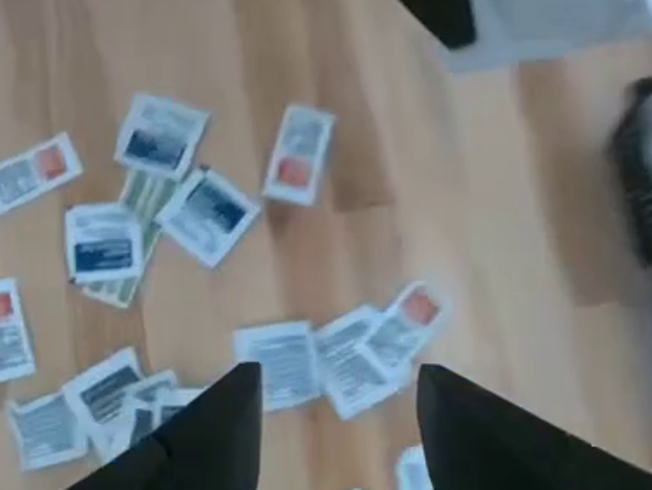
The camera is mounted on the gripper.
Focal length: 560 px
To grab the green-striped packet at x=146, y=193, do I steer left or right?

Left

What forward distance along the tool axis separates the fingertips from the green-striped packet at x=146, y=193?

~26.2 cm

